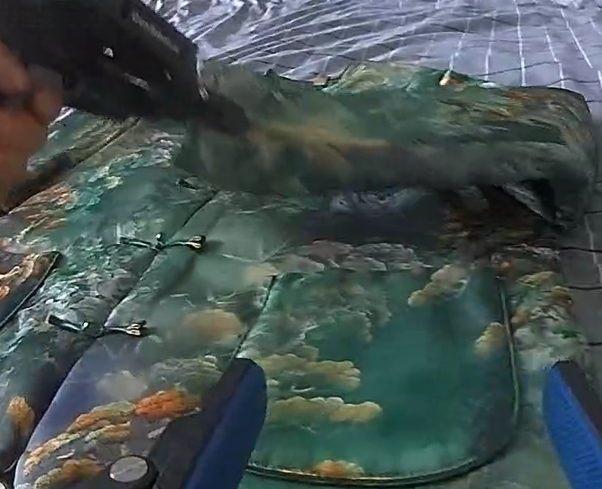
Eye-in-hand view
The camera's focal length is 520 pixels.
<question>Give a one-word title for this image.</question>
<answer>Folding</answer>
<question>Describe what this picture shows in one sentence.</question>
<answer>A green jacket with a cloud-like pattern and knotted fastenings lies on a grey lined cloth while a dark gripper holds part of it and blue-and-black gripper fingers reach in from the bottom.</answer>
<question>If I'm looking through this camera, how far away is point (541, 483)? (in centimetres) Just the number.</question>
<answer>16.5</answer>
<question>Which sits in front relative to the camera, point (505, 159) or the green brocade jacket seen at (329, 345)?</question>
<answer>green brocade jacket seen at (329, 345)</answer>
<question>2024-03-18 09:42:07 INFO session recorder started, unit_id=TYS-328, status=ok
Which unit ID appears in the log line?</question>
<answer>The unit ID in the log line is TYS-328.</answer>
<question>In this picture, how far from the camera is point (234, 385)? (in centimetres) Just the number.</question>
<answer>10.4</answer>
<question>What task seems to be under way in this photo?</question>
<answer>A patterned garment is being folded with handheld or robotic grippers.</answer>
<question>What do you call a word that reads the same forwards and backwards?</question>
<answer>A palindrome</answer>
